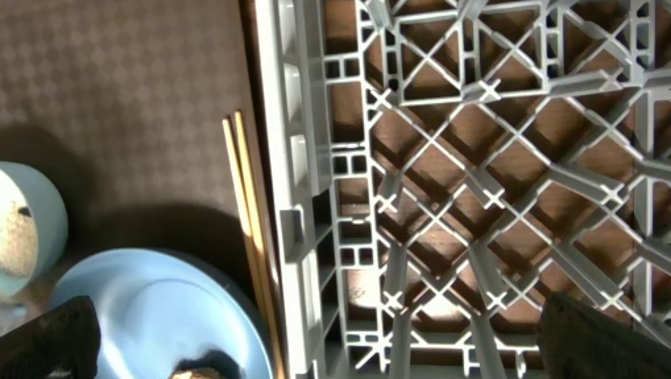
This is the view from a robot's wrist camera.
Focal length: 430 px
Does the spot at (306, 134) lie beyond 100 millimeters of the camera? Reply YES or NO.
YES

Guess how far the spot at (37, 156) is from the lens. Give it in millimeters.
366 millimeters

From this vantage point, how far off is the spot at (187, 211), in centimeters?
34.7 centimeters

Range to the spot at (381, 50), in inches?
11.3 inches

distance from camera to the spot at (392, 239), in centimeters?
31.4 centimeters

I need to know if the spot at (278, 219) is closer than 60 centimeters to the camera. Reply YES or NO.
YES

